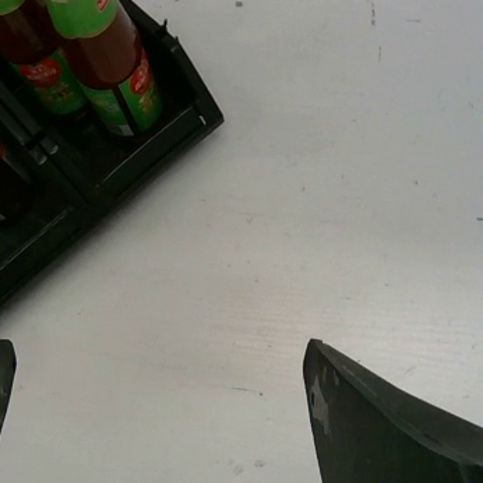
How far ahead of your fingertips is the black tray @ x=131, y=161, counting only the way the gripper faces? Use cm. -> About 25.1 centimeters along the axis.
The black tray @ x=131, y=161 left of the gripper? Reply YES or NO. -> YES
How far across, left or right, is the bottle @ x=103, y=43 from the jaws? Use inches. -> 1.7 inches left.
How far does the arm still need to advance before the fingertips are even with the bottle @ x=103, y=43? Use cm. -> Close to 25.6 centimeters.
